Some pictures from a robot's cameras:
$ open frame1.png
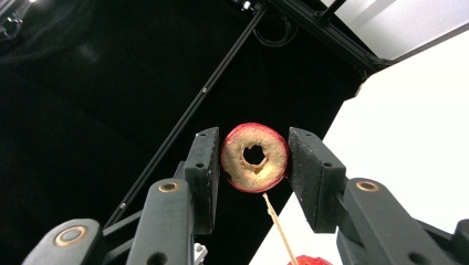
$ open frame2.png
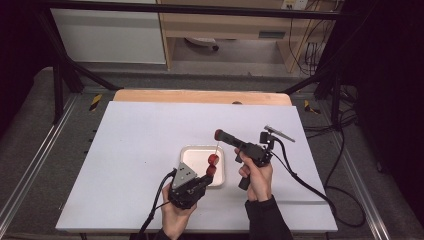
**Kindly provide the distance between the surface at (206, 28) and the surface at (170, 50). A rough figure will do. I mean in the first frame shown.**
27 cm

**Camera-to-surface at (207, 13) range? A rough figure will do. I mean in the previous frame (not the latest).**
150 cm

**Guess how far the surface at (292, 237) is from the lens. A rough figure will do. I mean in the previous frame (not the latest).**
46 cm

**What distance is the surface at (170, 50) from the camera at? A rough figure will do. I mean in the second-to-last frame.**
143 cm

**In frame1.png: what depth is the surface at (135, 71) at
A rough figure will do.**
137 cm

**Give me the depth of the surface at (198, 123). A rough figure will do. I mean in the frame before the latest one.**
142 cm

